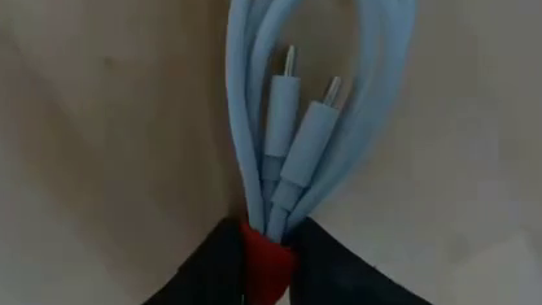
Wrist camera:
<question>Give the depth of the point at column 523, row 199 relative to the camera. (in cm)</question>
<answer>About 12.5 cm from the camera.</answer>
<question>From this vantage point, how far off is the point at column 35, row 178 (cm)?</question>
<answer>The point at column 35, row 178 sits about 9.6 cm away.</answer>
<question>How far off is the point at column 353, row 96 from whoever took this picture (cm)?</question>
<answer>Roughly 10.2 cm from the viewpoint.</answer>
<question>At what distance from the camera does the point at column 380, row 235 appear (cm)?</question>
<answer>I'd estimate 12.0 cm.</answer>
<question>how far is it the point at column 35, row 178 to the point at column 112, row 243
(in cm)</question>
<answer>My estimate is 2.5 cm.</answer>
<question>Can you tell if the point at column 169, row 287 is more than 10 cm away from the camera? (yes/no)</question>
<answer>No</answer>
